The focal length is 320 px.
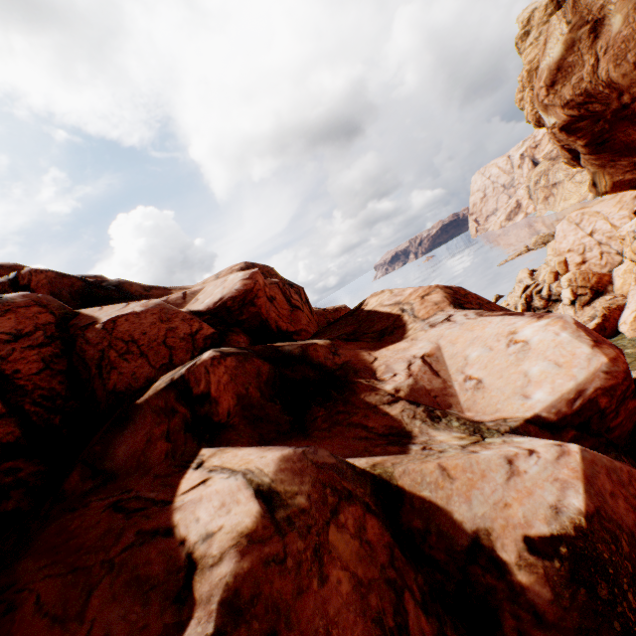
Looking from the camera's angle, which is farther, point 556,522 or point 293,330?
point 293,330

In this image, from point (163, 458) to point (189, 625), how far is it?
16.8 ft

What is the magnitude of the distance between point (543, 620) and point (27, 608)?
7.81 meters

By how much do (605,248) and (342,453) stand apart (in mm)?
40226

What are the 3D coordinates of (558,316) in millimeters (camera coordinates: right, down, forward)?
(8733, -54, 11523)

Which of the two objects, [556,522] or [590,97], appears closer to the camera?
[556,522]

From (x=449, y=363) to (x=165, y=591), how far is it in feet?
36.1

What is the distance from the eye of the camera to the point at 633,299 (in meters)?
28.2

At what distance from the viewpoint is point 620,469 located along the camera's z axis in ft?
21.5

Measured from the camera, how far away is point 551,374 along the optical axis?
9852 mm

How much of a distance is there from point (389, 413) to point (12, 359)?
13871 millimetres

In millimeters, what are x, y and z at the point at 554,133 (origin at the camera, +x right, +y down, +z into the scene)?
(18566, -14501, 25016)

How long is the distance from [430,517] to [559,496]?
2397 mm

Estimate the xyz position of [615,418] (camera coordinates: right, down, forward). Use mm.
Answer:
(8804, 2984, 9406)

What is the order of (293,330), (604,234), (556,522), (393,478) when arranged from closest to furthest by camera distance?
(556,522) < (393,478) < (293,330) < (604,234)

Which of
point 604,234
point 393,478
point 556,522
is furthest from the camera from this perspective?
point 604,234

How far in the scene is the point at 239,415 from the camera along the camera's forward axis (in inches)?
408

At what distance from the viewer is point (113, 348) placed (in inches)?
505

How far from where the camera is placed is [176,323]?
1441 centimetres

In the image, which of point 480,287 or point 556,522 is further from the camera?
point 480,287

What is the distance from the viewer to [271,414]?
10641mm

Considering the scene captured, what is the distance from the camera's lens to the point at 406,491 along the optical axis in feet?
22.2

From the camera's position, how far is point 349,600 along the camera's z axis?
481 cm
